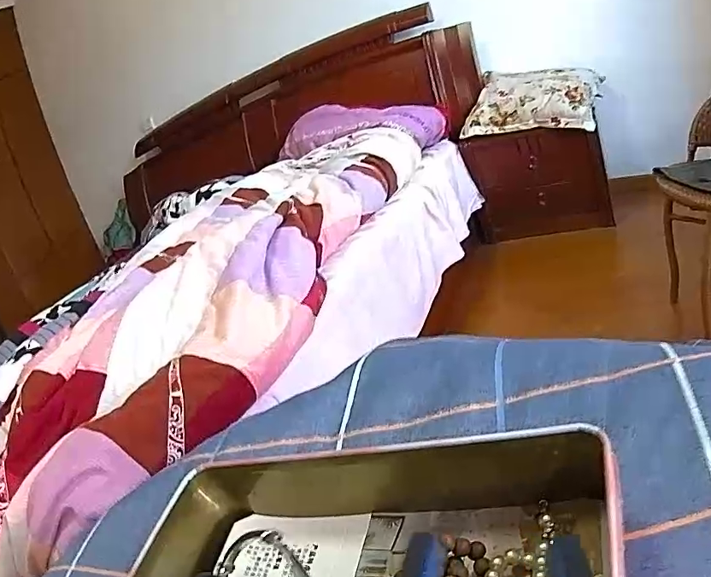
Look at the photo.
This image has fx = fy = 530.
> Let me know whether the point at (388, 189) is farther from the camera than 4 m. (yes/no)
No.
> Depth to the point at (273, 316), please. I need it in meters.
About 0.81 m.
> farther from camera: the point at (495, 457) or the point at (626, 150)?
The point at (626, 150).
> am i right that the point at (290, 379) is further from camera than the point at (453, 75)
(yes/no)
No.
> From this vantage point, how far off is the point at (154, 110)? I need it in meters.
About 2.80 m.
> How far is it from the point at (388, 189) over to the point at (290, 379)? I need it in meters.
About 0.76 m.
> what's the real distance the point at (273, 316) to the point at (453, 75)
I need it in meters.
About 1.55 m.
